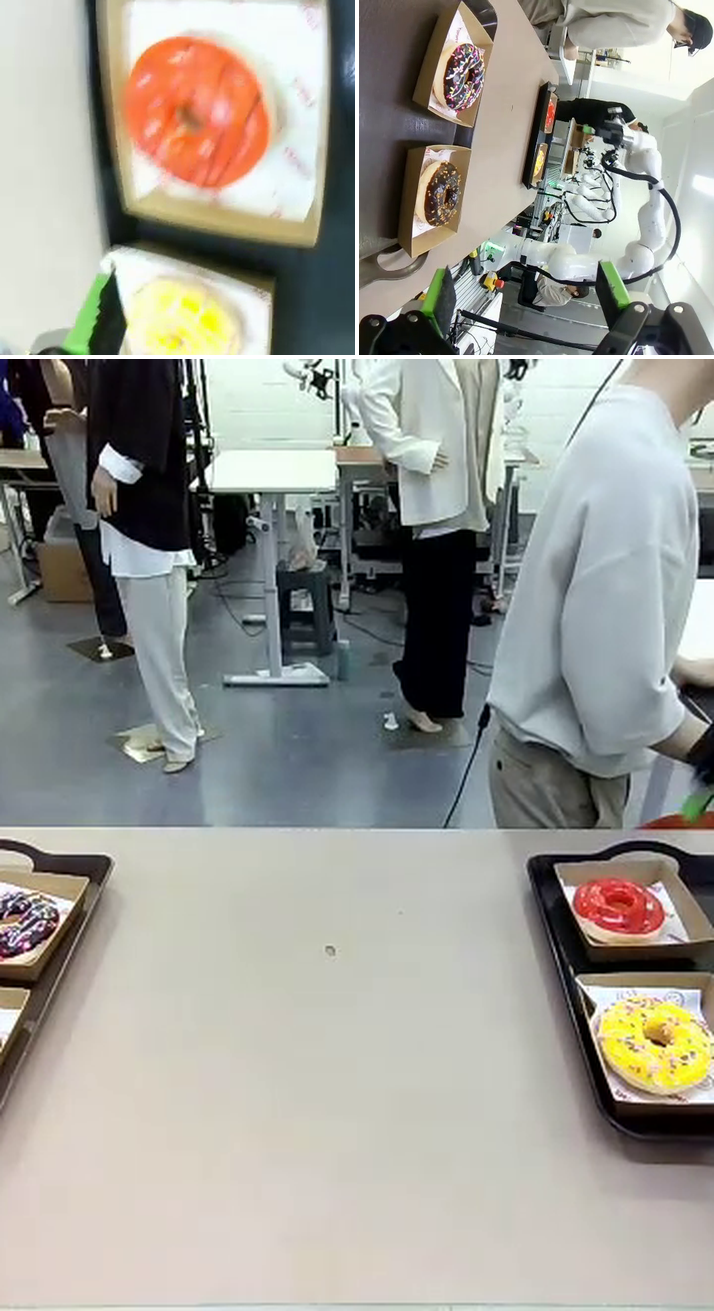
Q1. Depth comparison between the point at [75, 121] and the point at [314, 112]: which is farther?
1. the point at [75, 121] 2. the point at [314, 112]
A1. 1

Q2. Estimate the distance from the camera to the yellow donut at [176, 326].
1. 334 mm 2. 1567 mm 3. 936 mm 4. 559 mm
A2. 1

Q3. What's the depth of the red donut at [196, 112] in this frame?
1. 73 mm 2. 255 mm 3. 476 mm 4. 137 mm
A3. 2

